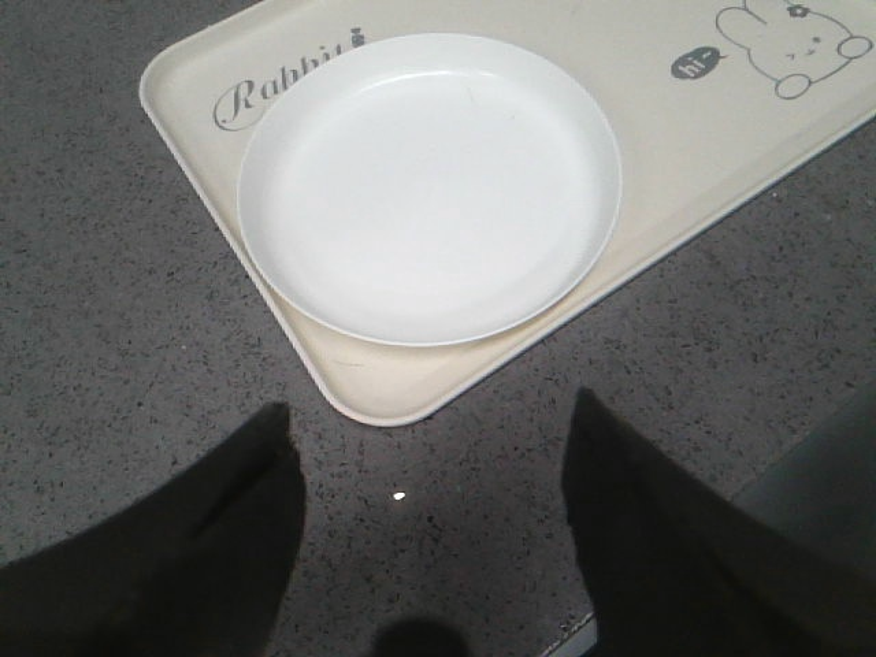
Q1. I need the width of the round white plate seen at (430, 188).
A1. 18.0 cm.

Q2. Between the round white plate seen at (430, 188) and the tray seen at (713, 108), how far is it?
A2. 15.2 cm.

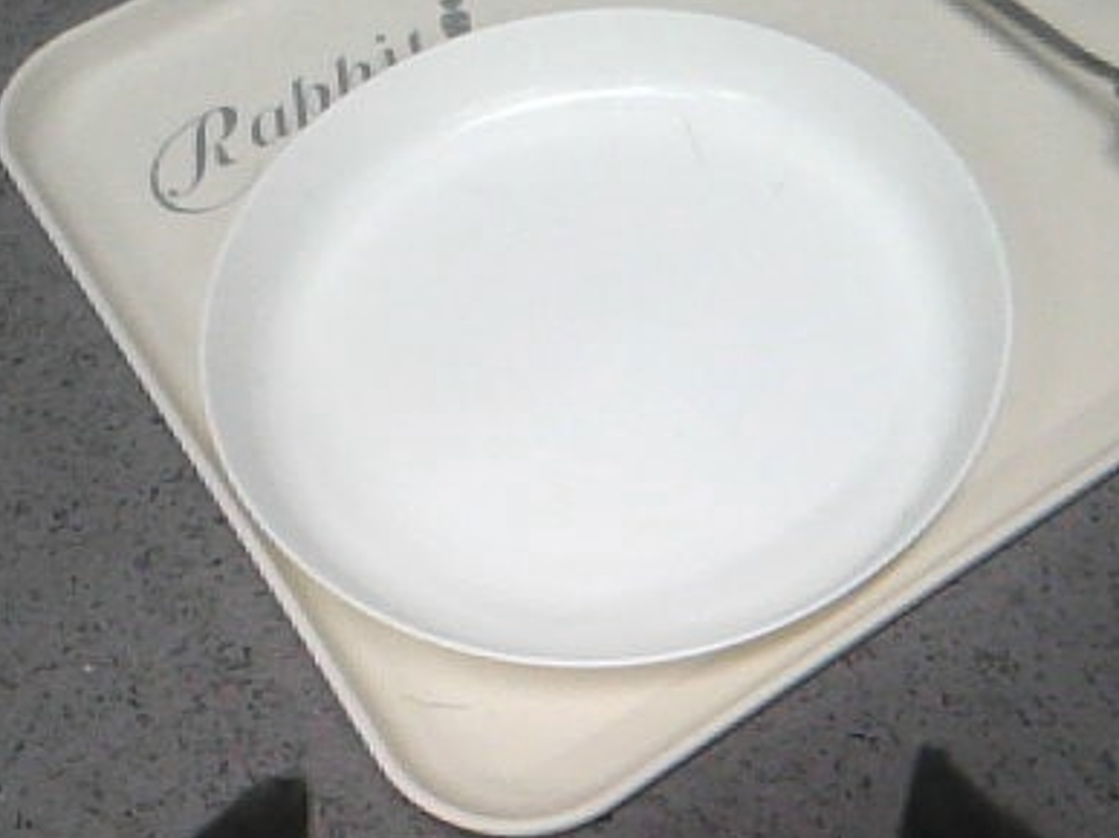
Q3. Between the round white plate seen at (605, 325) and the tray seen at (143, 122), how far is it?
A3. 14.6 cm.

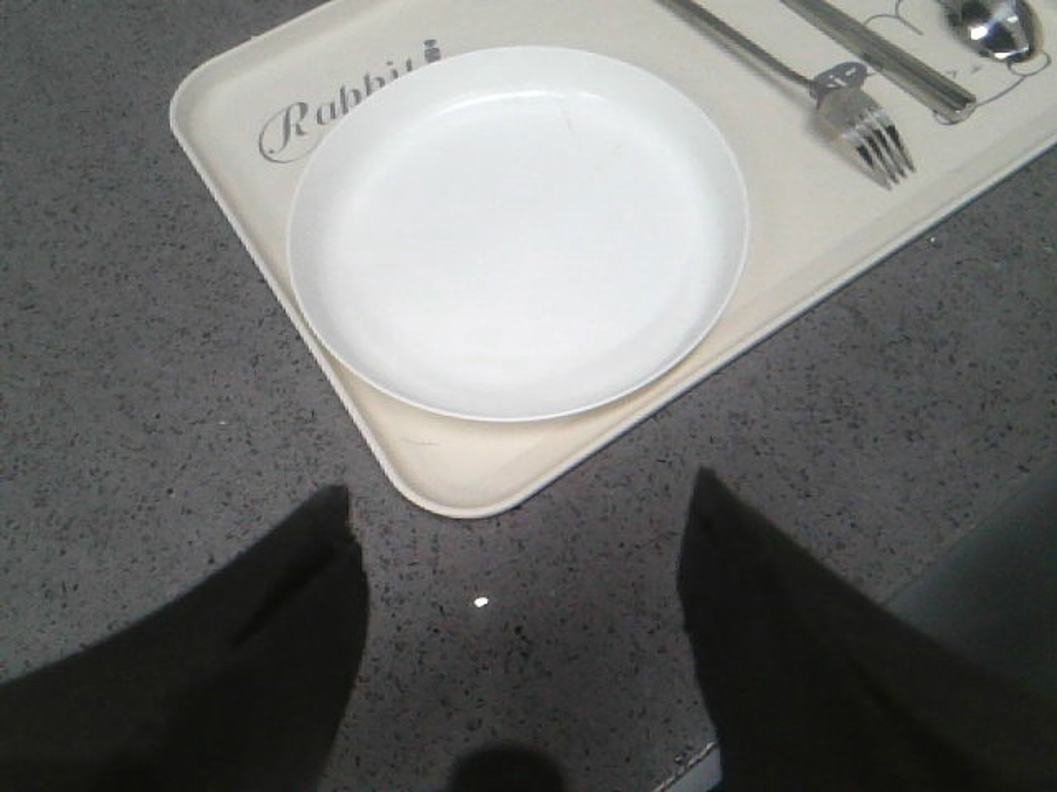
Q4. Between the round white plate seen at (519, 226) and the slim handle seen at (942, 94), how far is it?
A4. 19.4 cm.

